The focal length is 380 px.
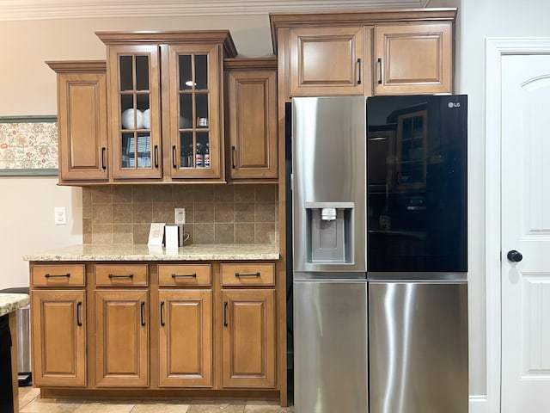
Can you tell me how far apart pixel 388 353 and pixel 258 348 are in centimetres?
77

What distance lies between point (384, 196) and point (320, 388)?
110cm

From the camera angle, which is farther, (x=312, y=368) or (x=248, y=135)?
(x=248, y=135)

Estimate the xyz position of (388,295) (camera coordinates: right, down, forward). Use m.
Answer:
(0.62, 0.48, 2.03)

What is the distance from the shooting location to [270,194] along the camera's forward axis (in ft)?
9.50

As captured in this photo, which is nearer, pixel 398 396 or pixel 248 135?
pixel 398 396

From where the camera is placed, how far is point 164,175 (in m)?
2.56

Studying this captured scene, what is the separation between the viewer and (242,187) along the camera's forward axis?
2.90 metres

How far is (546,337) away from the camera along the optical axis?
215 centimetres

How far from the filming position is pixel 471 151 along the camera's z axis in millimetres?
2135

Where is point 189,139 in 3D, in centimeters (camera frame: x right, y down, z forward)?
(-58, -45, 253)

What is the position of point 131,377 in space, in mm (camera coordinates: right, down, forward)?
(-889, 1060, 2336)

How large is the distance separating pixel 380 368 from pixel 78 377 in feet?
5.99

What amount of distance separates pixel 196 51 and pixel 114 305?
1705mm

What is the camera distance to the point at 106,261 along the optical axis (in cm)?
233

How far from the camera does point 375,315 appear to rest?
2037 millimetres

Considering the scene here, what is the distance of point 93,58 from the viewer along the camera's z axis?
2.94 meters

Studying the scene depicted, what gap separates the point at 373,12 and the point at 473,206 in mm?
1248

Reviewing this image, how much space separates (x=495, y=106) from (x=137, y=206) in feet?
8.29

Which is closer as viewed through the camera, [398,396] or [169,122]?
[398,396]

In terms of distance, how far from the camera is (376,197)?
2.02m
